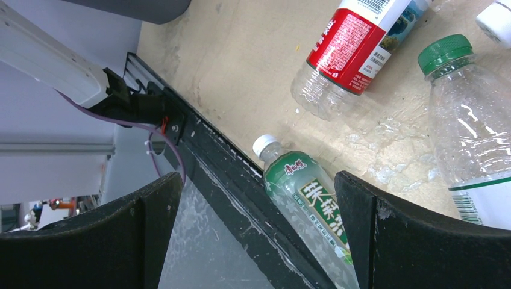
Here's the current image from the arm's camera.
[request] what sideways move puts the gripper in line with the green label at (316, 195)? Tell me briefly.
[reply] From here, 0.05m right.
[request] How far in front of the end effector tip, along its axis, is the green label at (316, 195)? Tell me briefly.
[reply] About 0.04m along the axis.
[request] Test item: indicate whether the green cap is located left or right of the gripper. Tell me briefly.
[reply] Right, judging by the image.
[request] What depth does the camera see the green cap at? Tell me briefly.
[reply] Roughly 0.17m from the viewpoint.
